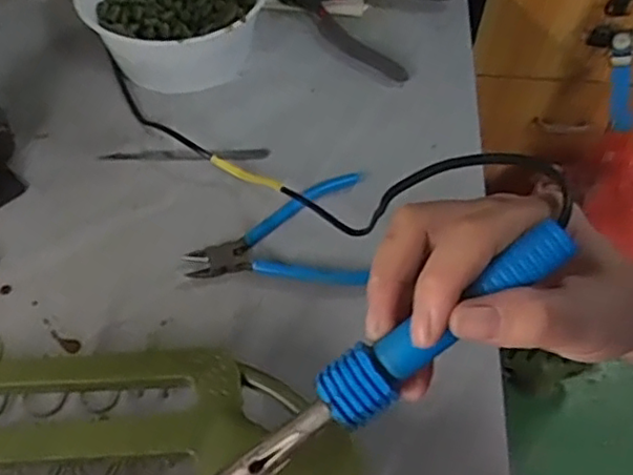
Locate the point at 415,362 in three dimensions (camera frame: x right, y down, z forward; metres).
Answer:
(0.037, 0.046, 0.251)

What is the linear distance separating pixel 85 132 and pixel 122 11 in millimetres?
128

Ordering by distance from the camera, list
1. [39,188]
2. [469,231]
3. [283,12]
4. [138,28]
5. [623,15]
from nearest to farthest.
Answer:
[469,231] → [39,188] → [138,28] → [283,12] → [623,15]

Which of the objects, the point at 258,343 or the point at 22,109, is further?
the point at 22,109

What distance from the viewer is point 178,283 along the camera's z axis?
469 mm

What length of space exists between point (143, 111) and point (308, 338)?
0.867ft

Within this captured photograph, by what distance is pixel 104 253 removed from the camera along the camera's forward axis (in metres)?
0.489

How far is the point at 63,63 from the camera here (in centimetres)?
62.1

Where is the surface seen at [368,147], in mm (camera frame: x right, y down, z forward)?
(46, -78, 574)

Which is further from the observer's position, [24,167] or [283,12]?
[283,12]

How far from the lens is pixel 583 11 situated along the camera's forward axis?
2.565 ft

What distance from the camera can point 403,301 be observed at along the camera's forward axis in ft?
0.858

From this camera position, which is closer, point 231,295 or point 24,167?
point 231,295

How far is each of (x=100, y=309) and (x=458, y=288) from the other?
302 mm

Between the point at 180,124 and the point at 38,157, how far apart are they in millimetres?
122

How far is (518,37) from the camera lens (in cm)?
83.7

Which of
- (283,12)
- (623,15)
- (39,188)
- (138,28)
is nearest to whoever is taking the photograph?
(39,188)

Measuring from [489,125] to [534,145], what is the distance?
0.246ft

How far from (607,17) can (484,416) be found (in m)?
0.553

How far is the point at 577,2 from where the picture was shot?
769mm

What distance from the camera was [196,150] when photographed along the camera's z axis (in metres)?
0.525

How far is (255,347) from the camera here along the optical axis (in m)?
0.450

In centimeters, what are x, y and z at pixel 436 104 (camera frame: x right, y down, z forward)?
(10.8, -12.0, 59.4)
